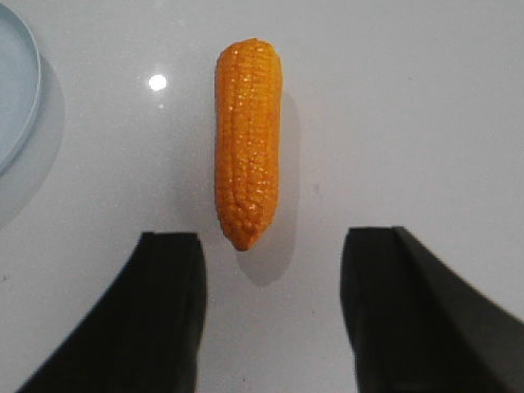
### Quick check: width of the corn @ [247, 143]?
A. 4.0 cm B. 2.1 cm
A. 4.0 cm

